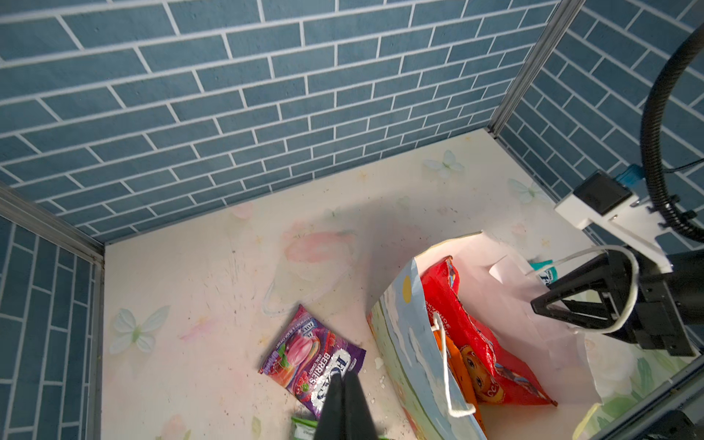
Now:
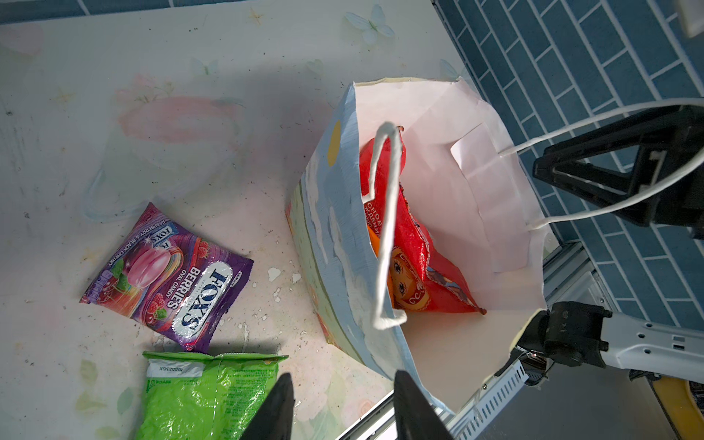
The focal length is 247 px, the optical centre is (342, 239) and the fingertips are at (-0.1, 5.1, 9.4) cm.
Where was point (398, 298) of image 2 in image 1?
[478, 391]
